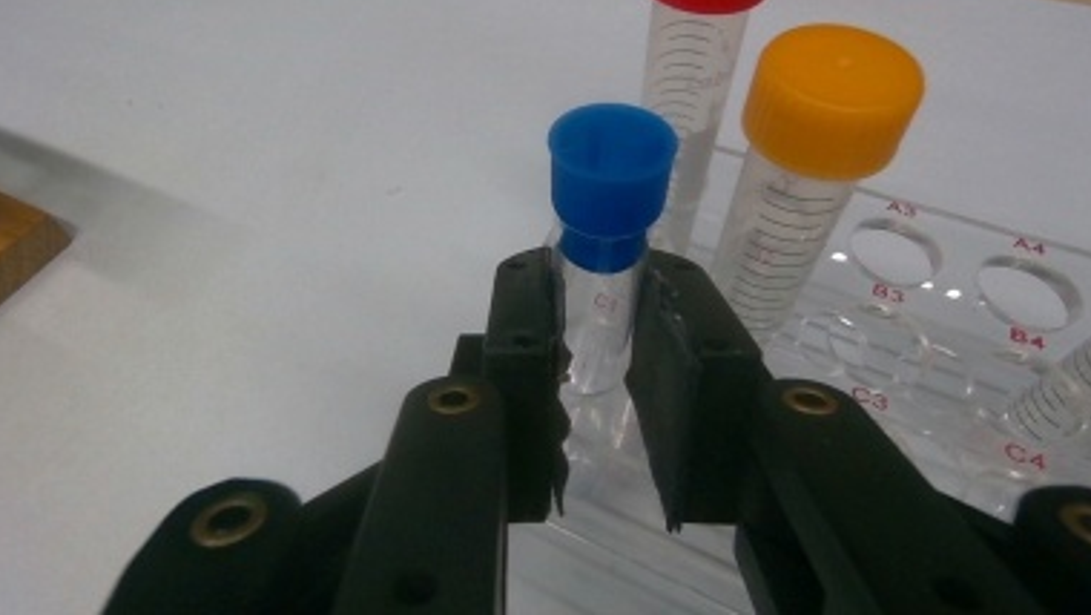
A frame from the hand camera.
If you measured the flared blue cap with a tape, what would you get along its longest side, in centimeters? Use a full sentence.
Taking its longest dimension, the flared blue cap measures about 2.0 centimetres.
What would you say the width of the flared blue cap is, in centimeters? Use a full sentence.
The flared blue cap measures 1.2 centimetres across.
